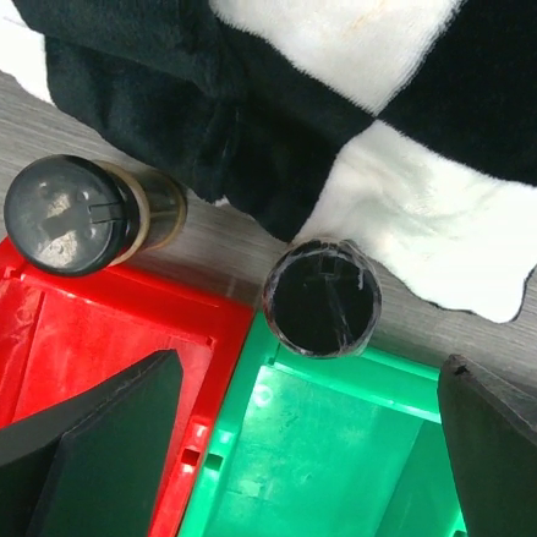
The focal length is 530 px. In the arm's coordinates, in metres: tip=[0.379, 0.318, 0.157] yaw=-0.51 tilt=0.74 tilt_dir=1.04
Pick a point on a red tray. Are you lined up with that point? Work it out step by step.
Red tray: at (31, 333)
Where the gripper would land if lowered straight down: (304, 339)
Error right in the picture ≈ -0.146 m
Error up in the picture ≈ -0.016 m
Picture right, in the arm's axes = (cos(yaw), sin(yaw)) = (cos(-0.51), sin(-0.51)) = (0.873, -0.488)
Picture up, in the arm's axes = (-sin(yaw), cos(yaw)) = (0.488, 0.873)
Move = error right × picture right + error up × picture up = -0.146 × (0.873, -0.488) + (-0.016) × (0.488, 0.873) = (-0.135, 0.057) m
New position = tip + move = (0.379, 0.318) + (-0.135, 0.057) = (0.244, 0.375) m
Distance to move = √((-0.135)² + 0.057²) = 0.147 m
Lined up (within 0.02 m)? 0.147 ≥ 0.02, so no
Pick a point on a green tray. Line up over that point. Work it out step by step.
Green tray: at (323, 504)
Where the gripper would land if lowered straight down: (304, 339)
Error right in the picture ≈ 0.011 m
Error up in the picture ≈ -0.121 m
Picture right, in the arm's axes = (cos(yaw), sin(yaw)) = (cos(-0.51), sin(-0.51)) = (0.873, -0.488)
Picture up, in the arm's axes = (-sin(yaw), cos(yaw)) = (0.488, 0.873)
Move = error right × picture right + error up × picture up = 0.011 × (0.873, -0.488) + (-0.121) × (0.488, 0.873) = (-0.049, -0.111) m
New position = tip + move = (0.379, 0.318) + (-0.049, -0.111) = (0.330, 0.207) m
Distance to move = √((-0.049)² + (-0.111)²) = 0.121 m
Already lined up (within 0.02 m)? 0.121 ≥ 0.02, so no
